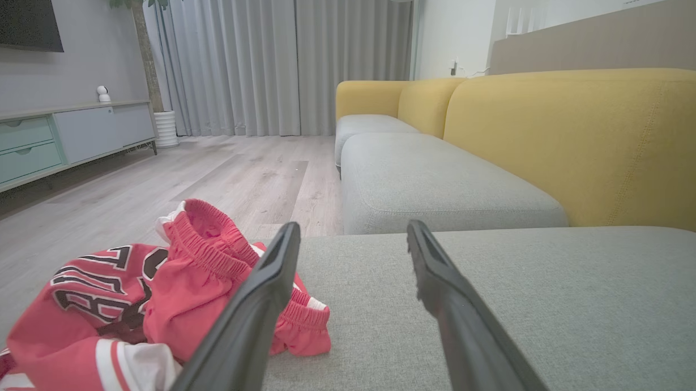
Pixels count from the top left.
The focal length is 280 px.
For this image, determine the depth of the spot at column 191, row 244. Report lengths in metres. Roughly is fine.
0.2
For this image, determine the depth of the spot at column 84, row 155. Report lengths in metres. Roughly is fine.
1.8
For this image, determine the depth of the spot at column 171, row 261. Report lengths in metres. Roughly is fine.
0.2
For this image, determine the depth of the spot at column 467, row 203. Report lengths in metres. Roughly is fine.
0.7
